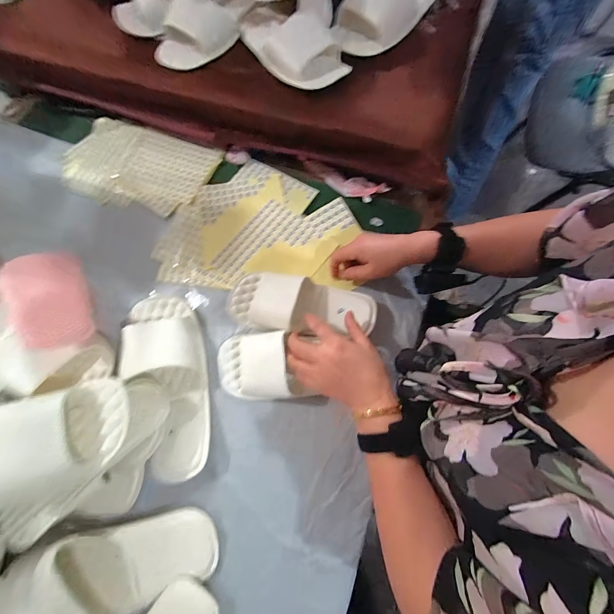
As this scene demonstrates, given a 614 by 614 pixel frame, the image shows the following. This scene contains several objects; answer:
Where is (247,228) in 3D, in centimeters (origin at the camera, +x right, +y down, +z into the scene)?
(-10.6, -13.9, 49.8)

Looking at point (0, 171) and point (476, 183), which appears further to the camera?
point (476, 183)

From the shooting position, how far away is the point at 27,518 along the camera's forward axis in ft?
1.089

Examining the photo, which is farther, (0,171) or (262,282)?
(0,171)

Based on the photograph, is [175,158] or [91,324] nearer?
[91,324]

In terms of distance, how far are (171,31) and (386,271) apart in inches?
20.93

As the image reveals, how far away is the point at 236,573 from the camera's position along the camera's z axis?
0.363 meters

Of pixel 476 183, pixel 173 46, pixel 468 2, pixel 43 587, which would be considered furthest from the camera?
pixel 476 183

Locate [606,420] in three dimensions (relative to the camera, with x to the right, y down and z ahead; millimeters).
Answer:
(197, 75, 185)

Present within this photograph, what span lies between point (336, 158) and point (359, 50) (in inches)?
7.34

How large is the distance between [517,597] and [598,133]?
1066 mm

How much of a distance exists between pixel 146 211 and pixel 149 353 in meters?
0.281

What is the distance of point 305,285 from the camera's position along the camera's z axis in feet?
1.440

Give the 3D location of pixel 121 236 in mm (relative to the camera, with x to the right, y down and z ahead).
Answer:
(-336, -128, 509)

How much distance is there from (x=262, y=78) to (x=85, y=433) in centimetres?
58.7

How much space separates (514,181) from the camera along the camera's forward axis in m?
1.195

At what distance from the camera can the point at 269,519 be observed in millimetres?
376

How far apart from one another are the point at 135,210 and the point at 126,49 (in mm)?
279

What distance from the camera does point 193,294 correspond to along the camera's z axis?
469 mm

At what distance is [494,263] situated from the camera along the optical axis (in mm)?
404

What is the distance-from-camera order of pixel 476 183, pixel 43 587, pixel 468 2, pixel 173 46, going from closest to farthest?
pixel 43 587, pixel 173 46, pixel 468 2, pixel 476 183

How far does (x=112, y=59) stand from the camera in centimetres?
50.1

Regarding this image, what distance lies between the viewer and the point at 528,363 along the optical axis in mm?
225
